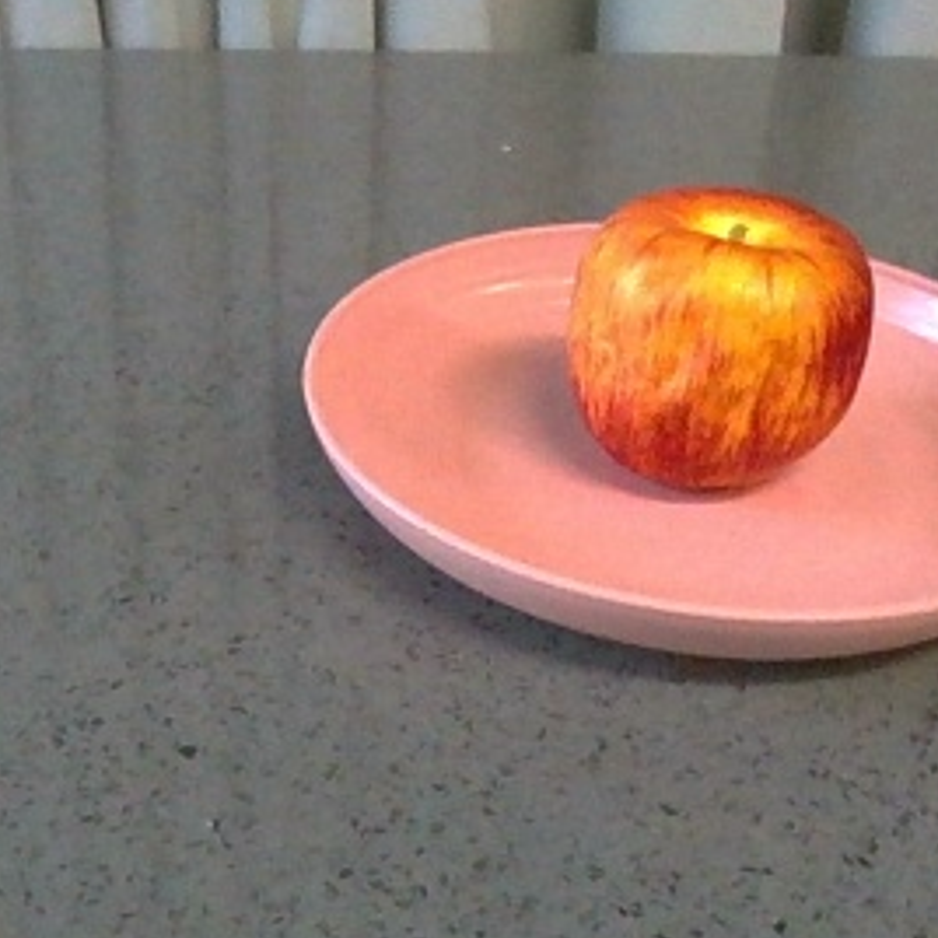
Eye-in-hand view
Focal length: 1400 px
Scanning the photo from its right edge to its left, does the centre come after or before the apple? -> after
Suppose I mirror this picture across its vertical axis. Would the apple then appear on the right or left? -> left
